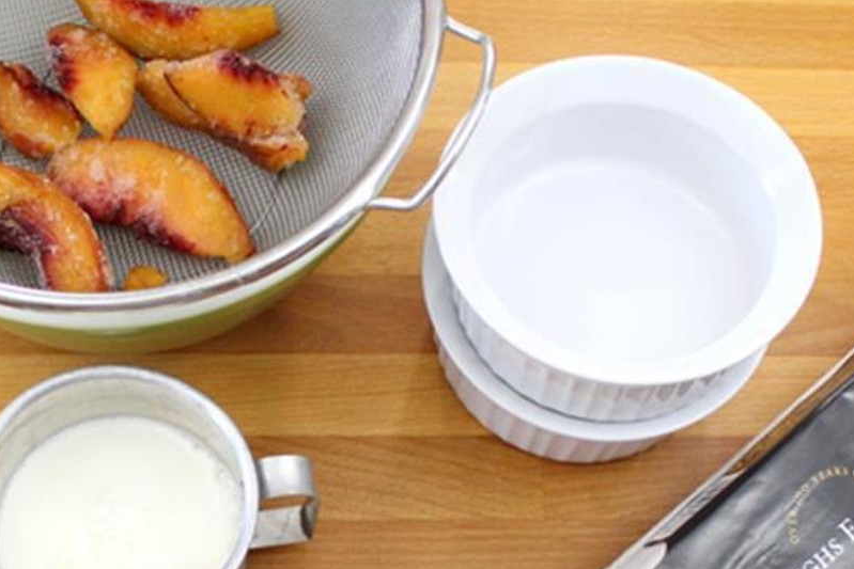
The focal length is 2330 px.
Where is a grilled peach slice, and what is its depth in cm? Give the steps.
Position in the image: (171, 22)
Edge pixels: (75, 3), (276, 33)
Span in pixels = √((276 − 75)² + (33 − 3)²) = 203 px
True span ≈ 6.8 cm
Distance from the camera = focal length × true span / span in pixels = 2330 × 6.8 / 203 = 78.0 cm
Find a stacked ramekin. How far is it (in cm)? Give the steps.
Position in the image: (617, 254)
Edge pixels: (484, 423), (736, 92)
Span in pixels = √((736 − 484)² + (423 − 92)²) = 416 px
True span ≈ 13.7 cm
Distance from the camera = focal length × true span / span in pixels = 2330 × 13.7 / 416 = 76.7 cm
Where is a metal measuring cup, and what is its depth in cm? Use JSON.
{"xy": [172, 406], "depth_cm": 73.9}
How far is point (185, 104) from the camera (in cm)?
76.8
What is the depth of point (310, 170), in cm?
77.2
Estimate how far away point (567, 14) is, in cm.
83.9
